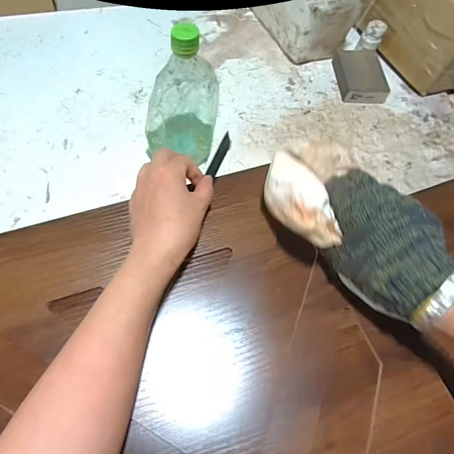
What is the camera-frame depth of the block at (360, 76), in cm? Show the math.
Opposite edges: (335, 76), (385, 76)
Actual span across the view: about 8.4 cm
Apparent span = 385 - 335 = 50 px
Focal length: about 350 px
Distance = focal length * actual span / apparent span = 350 * 8.4 / 50 = 58.8 cm
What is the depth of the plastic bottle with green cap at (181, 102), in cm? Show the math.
Opposite edges: (196, 25), (174, 151)
Actual span across the view: about 16.0 cm
Apparent span = sqrt((196 - 174)^2 + (151 - 25)^2) = 128 px
Distance = focal length * actual span / apparent span = 350 * 16.0 / 128 = 43.8 cm
